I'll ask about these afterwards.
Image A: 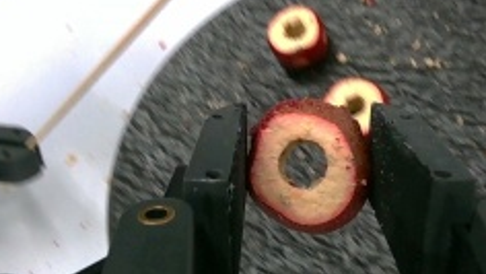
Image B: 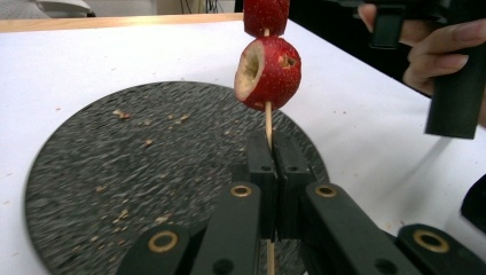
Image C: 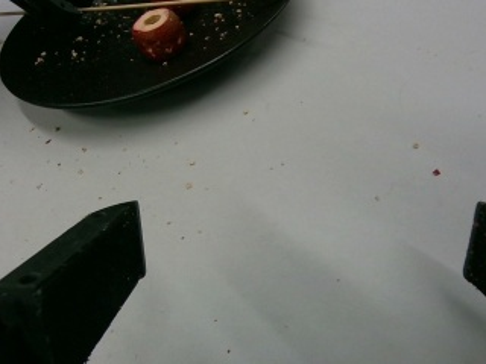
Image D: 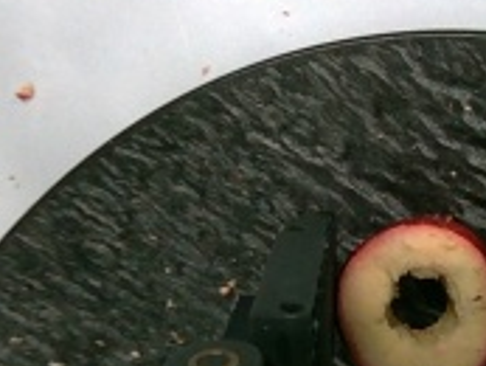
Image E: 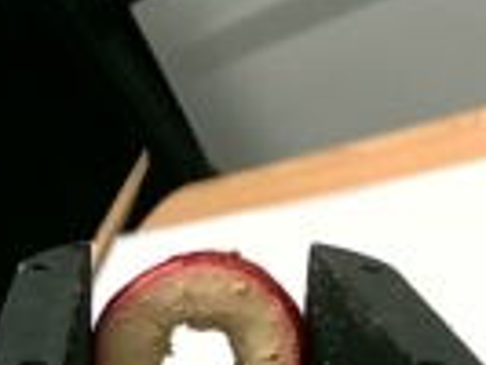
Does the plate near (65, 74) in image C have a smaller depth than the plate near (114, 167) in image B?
no
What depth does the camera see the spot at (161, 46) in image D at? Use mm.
160 millimeters
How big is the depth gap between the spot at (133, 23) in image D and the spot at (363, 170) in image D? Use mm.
48 millimeters
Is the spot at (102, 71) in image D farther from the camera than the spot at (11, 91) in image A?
no
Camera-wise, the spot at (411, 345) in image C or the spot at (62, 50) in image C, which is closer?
the spot at (411, 345) in image C
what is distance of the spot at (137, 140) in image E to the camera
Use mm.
1649 millimeters
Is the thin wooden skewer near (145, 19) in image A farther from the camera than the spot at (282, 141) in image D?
yes
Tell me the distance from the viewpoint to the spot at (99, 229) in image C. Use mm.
75 millimeters
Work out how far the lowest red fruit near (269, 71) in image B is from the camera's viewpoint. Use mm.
98 millimeters
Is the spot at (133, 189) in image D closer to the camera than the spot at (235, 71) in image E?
yes
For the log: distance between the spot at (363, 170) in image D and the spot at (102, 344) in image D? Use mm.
62 millimeters
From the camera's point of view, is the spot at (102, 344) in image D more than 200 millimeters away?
no
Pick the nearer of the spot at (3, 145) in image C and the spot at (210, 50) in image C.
the spot at (210, 50) in image C
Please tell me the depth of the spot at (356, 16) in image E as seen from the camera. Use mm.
1643 millimeters
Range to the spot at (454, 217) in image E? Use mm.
390 millimeters
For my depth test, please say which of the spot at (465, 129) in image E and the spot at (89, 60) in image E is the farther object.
the spot at (89, 60) in image E
